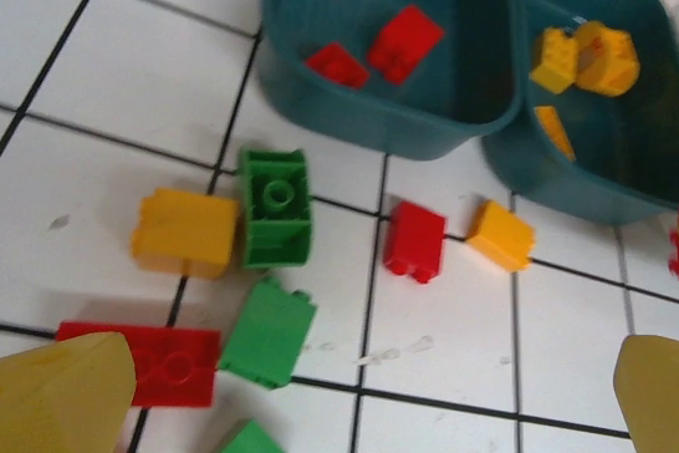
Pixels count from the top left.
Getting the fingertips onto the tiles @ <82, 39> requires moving 16.3 centimetres left, 2.1 centimetres up and 21.2 centimetres forward.
